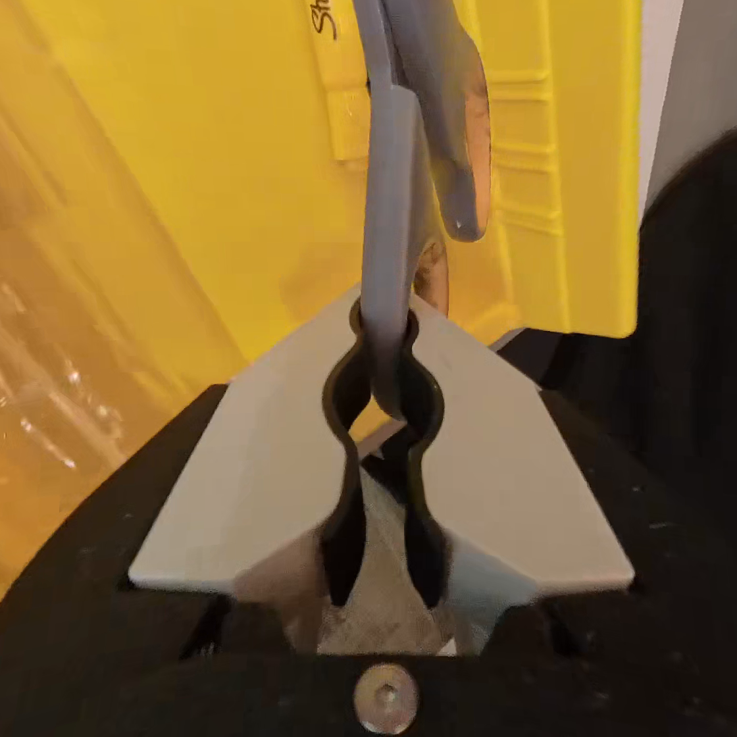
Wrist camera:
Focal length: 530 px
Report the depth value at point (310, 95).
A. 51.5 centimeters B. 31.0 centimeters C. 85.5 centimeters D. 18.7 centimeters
D

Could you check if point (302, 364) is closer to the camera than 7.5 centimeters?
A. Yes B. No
B

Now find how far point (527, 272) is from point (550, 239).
2.0 centimeters.

